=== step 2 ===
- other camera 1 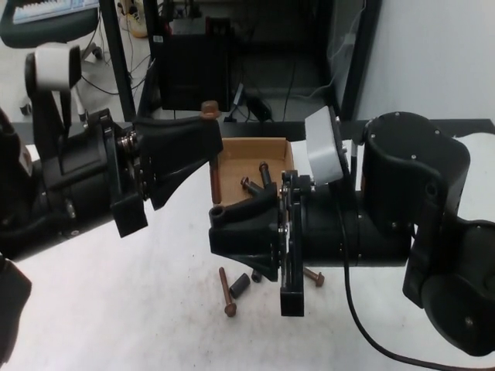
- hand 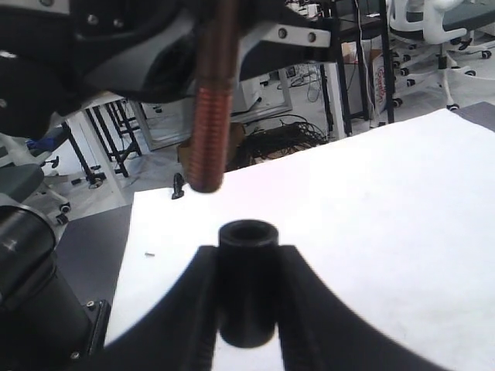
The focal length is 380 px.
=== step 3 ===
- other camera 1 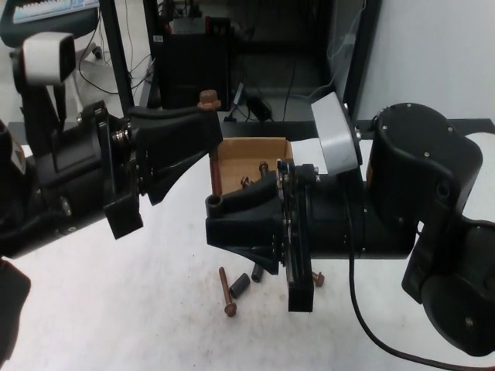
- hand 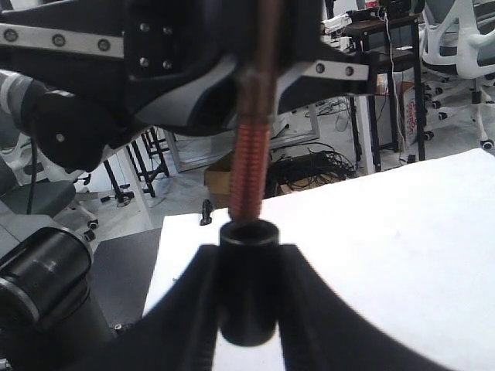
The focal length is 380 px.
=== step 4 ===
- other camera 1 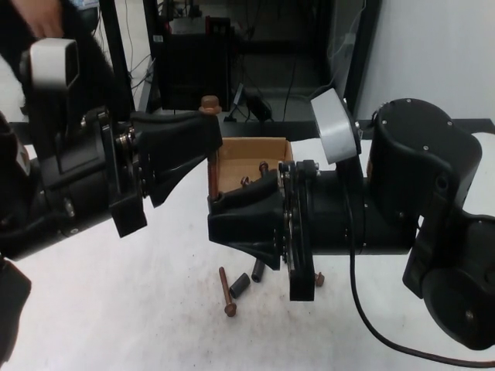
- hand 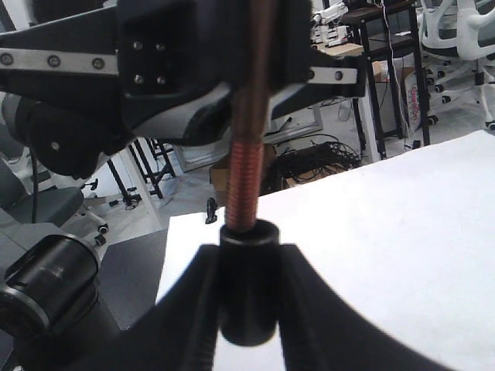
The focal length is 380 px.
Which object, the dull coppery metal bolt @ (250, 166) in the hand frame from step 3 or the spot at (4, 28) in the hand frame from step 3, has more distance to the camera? Farther: the spot at (4, 28) in the hand frame from step 3
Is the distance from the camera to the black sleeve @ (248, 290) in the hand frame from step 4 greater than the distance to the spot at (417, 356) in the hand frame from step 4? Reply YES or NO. YES
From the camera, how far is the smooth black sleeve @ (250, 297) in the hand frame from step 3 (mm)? The smooth black sleeve @ (250, 297) in the hand frame from step 3 sits about 102 mm away.
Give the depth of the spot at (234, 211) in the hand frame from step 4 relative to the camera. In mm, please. It's about 100 mm away.
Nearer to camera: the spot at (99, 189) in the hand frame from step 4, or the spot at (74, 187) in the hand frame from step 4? The spot at (74, 187) in the hand frame from step 4 is nearer the lens.
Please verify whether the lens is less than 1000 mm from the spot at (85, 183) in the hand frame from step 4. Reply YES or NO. NO
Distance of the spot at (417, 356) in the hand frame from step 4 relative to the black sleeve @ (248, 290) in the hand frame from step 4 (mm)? About 45 mm apart.
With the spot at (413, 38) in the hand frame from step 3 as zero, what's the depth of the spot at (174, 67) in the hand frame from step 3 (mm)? About -1629 mm.
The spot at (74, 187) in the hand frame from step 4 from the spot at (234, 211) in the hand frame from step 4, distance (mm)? Looks like 2230 mm.
